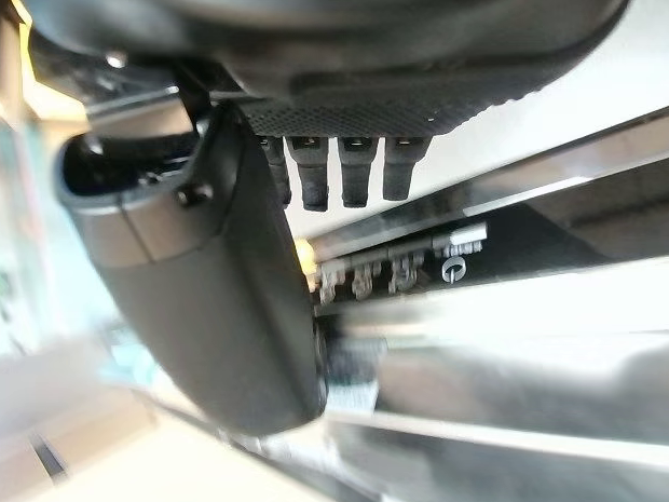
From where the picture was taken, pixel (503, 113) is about 12.4 centimeters away.
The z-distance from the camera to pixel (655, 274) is 7.7 centimeters.
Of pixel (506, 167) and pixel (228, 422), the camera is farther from pixel (506, 167).
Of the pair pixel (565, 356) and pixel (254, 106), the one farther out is pixel (565, 356).
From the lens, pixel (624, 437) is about 7.6 centimeters away.
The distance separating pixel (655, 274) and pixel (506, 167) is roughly 6.0 centimeters.
